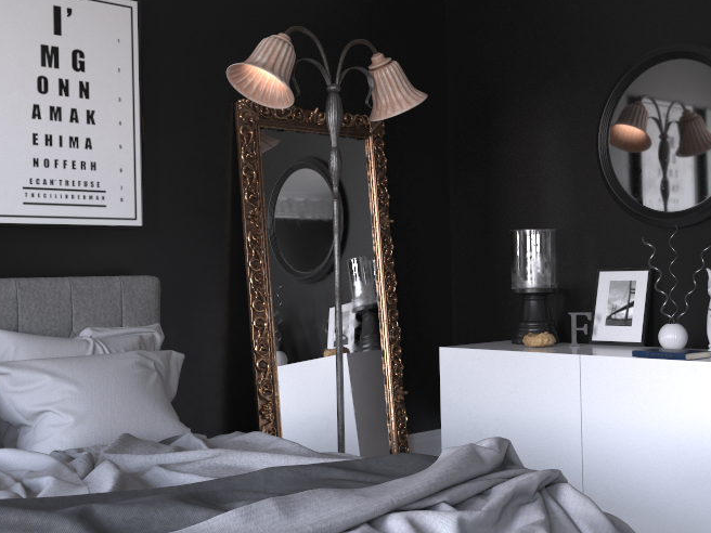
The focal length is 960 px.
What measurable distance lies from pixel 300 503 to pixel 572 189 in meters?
3.32

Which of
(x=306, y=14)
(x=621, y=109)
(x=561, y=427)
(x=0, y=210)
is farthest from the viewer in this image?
(x=306, y=14)

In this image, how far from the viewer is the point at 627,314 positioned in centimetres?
489

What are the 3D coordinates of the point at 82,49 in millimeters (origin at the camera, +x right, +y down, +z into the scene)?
(-1215, -972, 4397)

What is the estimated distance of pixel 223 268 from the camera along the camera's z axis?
4901 millimetres

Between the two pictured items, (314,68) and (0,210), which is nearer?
(0,210)

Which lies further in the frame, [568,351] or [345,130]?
[345,130]

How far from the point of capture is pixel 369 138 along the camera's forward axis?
5478 millimetres

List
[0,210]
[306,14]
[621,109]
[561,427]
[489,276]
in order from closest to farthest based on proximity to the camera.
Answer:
[0,210] < [561,427] < [621,109] < [306,14] < [489,276]

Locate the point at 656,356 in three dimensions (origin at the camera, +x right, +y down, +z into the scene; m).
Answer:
(1.32, 0.40, 4.13)

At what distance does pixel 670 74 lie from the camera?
473 centimetres

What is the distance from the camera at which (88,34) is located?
4414 mm

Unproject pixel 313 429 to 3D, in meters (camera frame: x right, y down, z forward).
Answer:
(-0.21, 0.85, 5.03)

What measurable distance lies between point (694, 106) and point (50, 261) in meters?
3.11

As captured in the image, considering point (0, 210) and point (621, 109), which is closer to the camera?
point (0, 210)

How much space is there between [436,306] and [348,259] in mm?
828

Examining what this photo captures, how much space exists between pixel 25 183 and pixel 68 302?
54cm

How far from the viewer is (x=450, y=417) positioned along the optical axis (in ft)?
16.6

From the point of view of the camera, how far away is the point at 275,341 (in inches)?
194

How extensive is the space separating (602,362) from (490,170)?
174cm

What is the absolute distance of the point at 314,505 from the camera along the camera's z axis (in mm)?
2375

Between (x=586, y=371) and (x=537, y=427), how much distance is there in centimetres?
42

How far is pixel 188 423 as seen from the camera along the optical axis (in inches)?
187
